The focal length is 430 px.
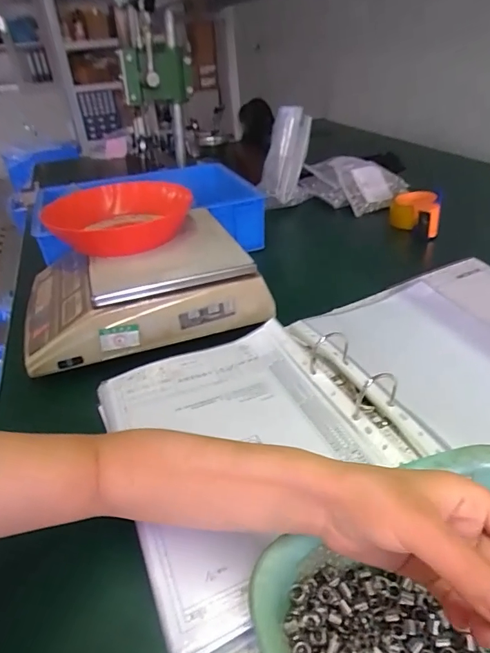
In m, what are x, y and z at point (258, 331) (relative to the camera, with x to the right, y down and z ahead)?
(0.018, 0.007, 0.555)

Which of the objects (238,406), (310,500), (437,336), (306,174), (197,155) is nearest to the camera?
(310,500)

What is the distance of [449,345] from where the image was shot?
54.1 centimetres

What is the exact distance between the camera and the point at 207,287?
20.94 inches

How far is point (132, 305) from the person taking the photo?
20.05 inches

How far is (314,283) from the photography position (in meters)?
0.881

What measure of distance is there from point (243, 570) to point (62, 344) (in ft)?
1.054

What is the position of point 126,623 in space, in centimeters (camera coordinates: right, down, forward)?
(-9.4, 23.5, 34.0)

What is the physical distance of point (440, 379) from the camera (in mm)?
501

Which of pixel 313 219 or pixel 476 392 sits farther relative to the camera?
pixel 313 219

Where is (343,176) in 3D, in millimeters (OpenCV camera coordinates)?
(221, -337, 964)

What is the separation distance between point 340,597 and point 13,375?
56.8cm

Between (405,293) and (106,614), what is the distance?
0.544m

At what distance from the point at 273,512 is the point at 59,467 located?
157mm

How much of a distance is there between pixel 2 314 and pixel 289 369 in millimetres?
1365

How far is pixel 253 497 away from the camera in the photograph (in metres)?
0.274

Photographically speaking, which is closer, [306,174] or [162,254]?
[162,254]

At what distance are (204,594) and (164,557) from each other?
0.139 feet

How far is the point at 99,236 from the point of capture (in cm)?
53.0

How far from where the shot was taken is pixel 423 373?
51.1cm

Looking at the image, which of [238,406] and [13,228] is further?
[13,228]

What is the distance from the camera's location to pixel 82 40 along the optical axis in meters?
2.380

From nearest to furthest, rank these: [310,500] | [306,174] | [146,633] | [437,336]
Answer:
[310,500] < [146,633] < [437,336] < [306,174]
